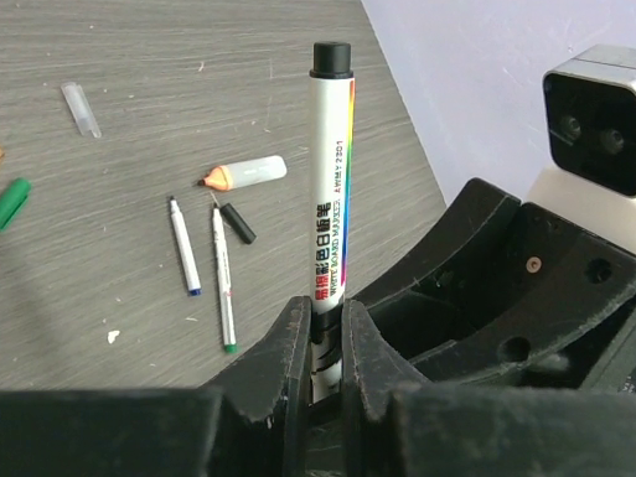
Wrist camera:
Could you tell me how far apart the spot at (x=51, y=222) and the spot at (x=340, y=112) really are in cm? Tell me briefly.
The distance is about 30.7 centimeters.
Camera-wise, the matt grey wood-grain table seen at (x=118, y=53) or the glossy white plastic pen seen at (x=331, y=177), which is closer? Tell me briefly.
Should be the glossy white plastic pen.
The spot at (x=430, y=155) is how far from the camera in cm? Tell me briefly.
About 73.2 centimeters.
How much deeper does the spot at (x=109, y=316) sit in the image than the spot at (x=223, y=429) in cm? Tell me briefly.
31.9 centimeters more distance.
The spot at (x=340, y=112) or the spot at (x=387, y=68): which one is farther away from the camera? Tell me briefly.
The more distant is the spot at (x=387, y=68).
